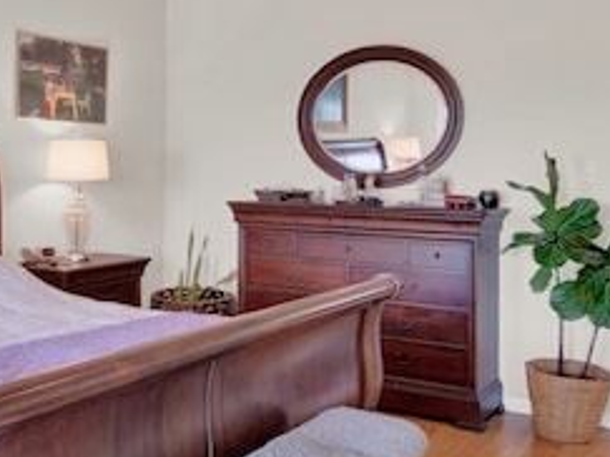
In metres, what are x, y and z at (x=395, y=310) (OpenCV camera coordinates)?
(0.45, 0.42, 4.26)

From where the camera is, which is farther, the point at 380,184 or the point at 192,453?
the point at 380,184

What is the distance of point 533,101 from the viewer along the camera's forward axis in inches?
172

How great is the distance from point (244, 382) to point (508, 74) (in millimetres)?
2786

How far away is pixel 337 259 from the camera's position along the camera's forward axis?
172 inches

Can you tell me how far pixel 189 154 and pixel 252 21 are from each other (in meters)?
0.98

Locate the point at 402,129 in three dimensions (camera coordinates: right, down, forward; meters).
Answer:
(0.55, -0.58, 4.68)

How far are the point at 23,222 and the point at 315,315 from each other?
251cm

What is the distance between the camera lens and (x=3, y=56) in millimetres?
4093

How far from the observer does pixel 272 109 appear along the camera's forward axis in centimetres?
508

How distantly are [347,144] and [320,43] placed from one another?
650mm

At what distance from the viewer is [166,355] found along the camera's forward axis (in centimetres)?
174

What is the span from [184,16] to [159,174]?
1.09 m

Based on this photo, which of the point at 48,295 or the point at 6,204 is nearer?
the point at 48,295

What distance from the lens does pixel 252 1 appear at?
16.7ft

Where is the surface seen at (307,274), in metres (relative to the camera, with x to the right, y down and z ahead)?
(0.00, 0.25, 4.46)

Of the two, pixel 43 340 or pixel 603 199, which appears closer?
pixel 43 340

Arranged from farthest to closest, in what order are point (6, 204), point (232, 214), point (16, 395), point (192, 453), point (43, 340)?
point (232, 214)
point (6, 204)
point (43, 340)
point (192, 453)
point (16, 395)

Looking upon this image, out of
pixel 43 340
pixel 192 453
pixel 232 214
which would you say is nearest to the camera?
pixel 192 453

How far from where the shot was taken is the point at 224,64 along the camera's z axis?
521 cm

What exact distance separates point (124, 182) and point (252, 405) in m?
3.03

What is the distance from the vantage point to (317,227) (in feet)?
14.4

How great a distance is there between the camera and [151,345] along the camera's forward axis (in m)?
1.75
